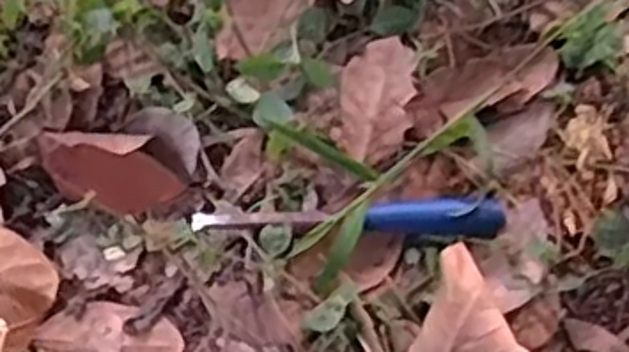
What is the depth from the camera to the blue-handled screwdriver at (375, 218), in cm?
75.3
